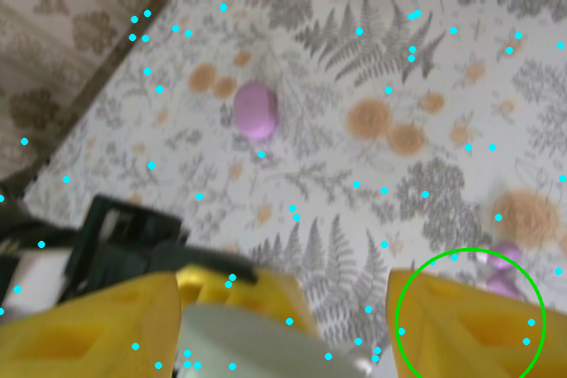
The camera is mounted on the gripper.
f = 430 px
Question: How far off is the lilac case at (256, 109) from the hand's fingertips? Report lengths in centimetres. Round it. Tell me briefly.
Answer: It measures 34 cm.

